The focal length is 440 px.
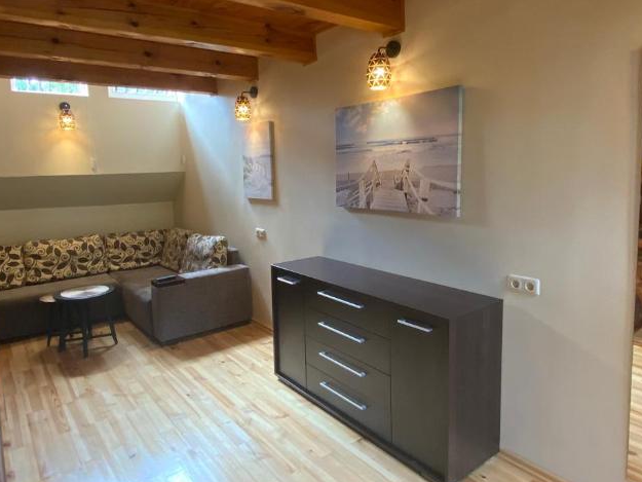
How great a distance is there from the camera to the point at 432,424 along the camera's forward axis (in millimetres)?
2220

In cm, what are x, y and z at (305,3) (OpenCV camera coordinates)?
(-8, -122, 217)

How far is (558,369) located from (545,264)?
500mm

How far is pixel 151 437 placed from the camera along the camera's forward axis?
2.65 meters

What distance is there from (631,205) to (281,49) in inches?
91.5

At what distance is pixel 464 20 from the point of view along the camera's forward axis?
2303 mm

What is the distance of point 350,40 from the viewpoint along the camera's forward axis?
297 centimetres

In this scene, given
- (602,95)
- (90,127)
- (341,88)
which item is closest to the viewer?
(602,95)

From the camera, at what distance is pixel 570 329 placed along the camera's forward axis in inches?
83.1

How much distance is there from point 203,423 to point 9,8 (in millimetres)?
2583

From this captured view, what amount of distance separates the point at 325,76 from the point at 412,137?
1021 millimetres

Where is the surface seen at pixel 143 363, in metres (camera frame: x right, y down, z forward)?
(-1.49, 1.01, 3.64)

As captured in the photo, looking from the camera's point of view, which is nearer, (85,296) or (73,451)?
(73,451)

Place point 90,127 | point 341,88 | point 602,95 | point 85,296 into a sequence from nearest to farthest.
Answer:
point 602,95
point 341,88
point 85,296
point 90,127

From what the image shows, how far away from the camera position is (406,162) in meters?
2.65

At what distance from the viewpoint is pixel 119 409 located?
9.63ft

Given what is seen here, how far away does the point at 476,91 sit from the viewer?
90.7 inches

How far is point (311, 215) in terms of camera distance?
3.55 meters

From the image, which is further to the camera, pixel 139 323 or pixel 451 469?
pixel 139 323

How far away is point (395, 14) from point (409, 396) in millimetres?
2148

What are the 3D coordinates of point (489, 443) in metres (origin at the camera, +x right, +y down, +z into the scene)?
(0.88, 1.05, 2.42)

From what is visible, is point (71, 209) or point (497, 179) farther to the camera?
point (71, 209)

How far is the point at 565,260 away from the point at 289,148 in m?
2.30
